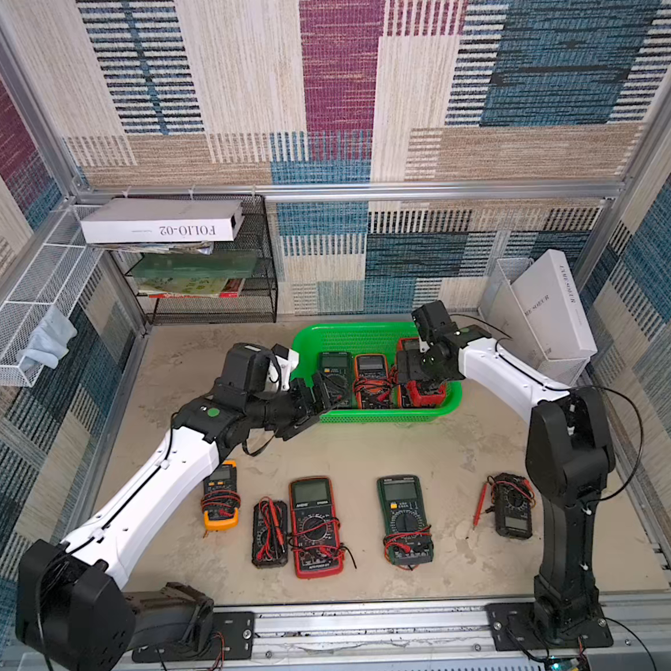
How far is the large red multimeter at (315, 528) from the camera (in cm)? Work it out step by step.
Endpoints: (290, 531), (340, 525)
Physical span ≈ 9.5 cm
Span in pixels = √((340 − 290)² + (531 − 525)²) = 50 px
Focal length ≈ 440 px
Distance = focal length × physical span / span in pixels = 440 × 9.5 / 50 = 83.6 cm
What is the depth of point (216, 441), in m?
0.538
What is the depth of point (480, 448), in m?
0.978
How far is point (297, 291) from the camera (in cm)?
120.6
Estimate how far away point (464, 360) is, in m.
0.698
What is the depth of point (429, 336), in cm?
78.6
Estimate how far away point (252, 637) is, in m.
0.746
